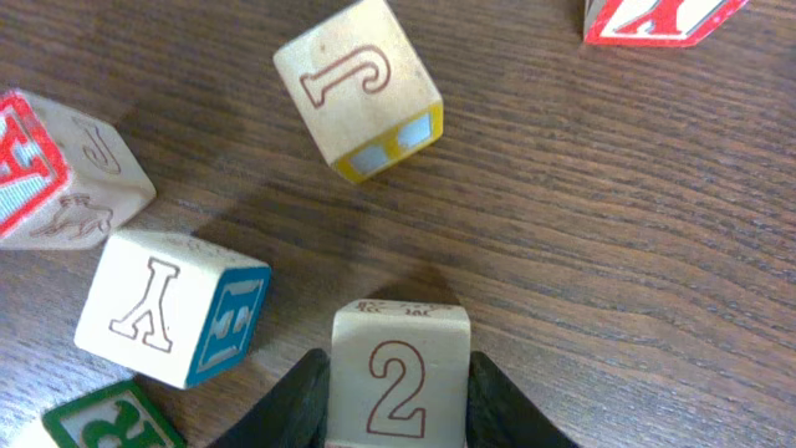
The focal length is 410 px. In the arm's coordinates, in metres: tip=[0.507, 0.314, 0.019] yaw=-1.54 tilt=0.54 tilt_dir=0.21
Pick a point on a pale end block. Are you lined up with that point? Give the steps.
Pale end block: pixel (399, 340)
Where the gripper would land: (393, 370)
Gap right in the image ~ 0.002 m
Gap up in the image ~ 0.009 m
Image right, in the arm's axes = (cos(yaw), sin(yaw)) = (cos(-1.54), sin(-1.54)) = (0.031, -1.000)
Image up, in the arm's axes = (-sin(yaw), cos(yaw)) = (1.000, 0.031)
Move = gap right * image right + gap up * image up = 0.002 * (0.031, -1.000) + 0.009 * (1.000, 0.031) = (0.009, -0.002) m
Goal = tip + move = (0.507, 0.314) + (0.009, -0.002) = (0.516, 0.312) m
Length of the move = sqrt(0.009**2 + (-0.002)**2) = 0.009 m
Lined up (within 0.02 m)? 0.009 < 0.02, so yes
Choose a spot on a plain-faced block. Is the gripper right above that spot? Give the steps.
Plain-faced block: pixel (363, 91)
Where the gripper would land: (393, 370)
Gap right in the image ~ -0.007 m
Gap up in the image ~ 0.065 m
Image right, in the arm's axes = (cos(yaw), sin(yaw)) = (cos(-1.54), sin(-1.54)) = (0.031, -1.000)
Image up, in the arm's axes = (-sin(yaw), cos(yaw)) = (1.000, 0.031)
Move = gap right * image right + gap up * image up = -0.007 * (0.031, -1.000) + 0.065 * (1.000, 0.031) = (0.065, 0.009) m
Goal = tip + move = (0.507, 0.314) + (0.065, 0.009) = (0.572, 0.323) m
Length of the move = sqrt(0.065**2 + 0.009**2) = 0.066 m
Lined up (within 0.02 m)? 0.066 >= 0.02, so no
